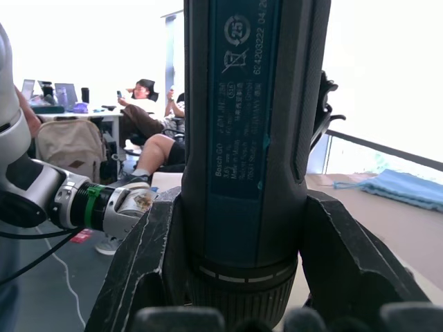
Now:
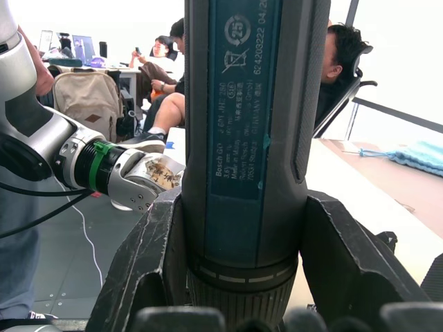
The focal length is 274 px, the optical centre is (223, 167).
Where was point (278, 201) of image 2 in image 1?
on the gripper
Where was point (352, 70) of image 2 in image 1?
[322, 106]
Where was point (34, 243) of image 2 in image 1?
[13, 299]
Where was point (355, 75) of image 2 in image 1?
[325, 109]
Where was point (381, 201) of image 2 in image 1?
hidden
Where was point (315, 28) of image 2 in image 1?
on the gripper
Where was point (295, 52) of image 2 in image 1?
on the gripper
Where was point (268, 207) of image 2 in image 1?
on the gripper
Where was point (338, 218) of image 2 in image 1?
on the gripper
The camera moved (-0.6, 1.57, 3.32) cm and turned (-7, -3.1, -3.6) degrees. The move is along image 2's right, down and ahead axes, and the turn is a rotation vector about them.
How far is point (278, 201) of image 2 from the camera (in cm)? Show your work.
Match in image 1: it moves with the camera, so can't triangulate
Depth ≈ 7.1 cm
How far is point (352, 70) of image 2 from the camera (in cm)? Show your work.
Match in image 1: (322, 106)
Lens distortion: small
With the camera's turn undone = (322, 106) rotated by (7, 3.1, 3.6) degrees = (348, 75)
Disparity in y = 75 - 70 = 5 px, too small to triangulate
Depth ≈ 108.9 cm
